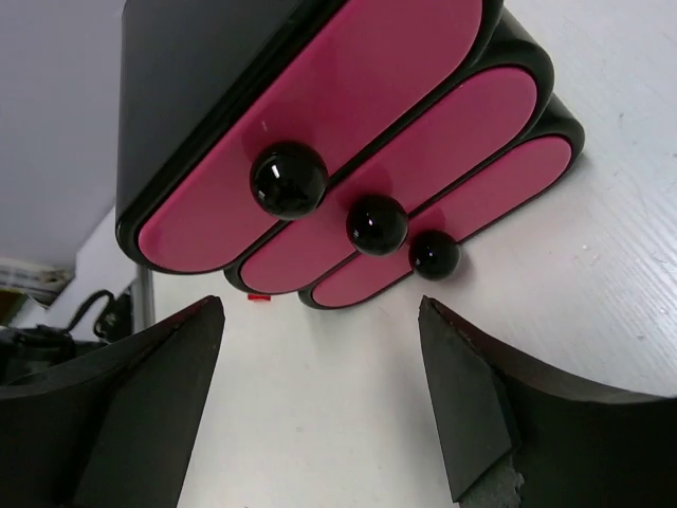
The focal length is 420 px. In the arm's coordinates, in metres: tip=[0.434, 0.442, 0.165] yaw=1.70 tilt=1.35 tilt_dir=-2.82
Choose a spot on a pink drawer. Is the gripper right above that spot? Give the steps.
Pink drawer: pixel (384, 52)
Spot straight below the gripper: (475, 357)
Gap right in the picture ≈ 0.042 m, ignoring height (the point only appears left of the landing spot because of the viewpoint)
Gap up in the picture ≈ 0.078 m
Picture right, in the arm's axes = (cos(yaw), sin(yaw)) = (cos(1.70), sin(1.70)) = (-0.129, 0.992)
Picture up, in the arm's axes = (-sin(yaw), cos(yaw)) = (-0.992, -0.129)
Move = gap right × picture right + gap up × picture up = 0.042 × (-0.129, 0.992) + 0.078 × (-0.992, -0.129) = (-0.083, 0.032) m
New position = tip + move = (0.434, 0.442) + (-0.083, 0.032) = (0.351, 0.474) m
Distance to move = √((-0.083)² + 0.032²) = 0.089 m
Lined up (within 0.02 m)? 0.089 ≥ 0.02, so no
